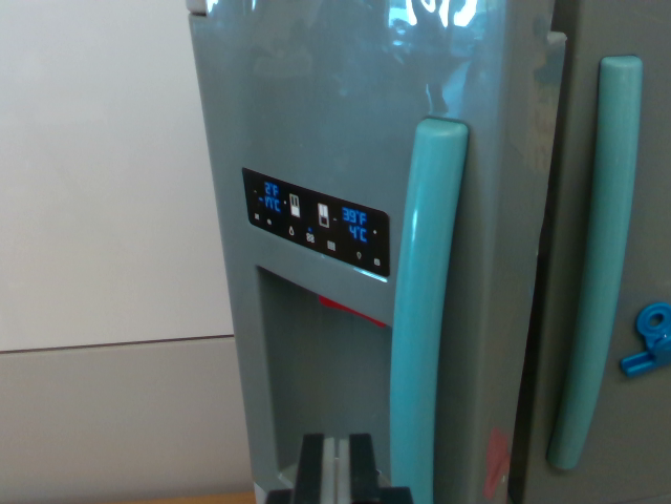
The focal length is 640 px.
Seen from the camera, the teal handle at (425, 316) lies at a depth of 22 centimetres.
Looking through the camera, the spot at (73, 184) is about 61 centimetres away.
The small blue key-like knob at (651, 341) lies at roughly 37 centimetres from the camera.
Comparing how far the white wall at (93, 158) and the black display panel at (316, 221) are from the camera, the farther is the white wall.
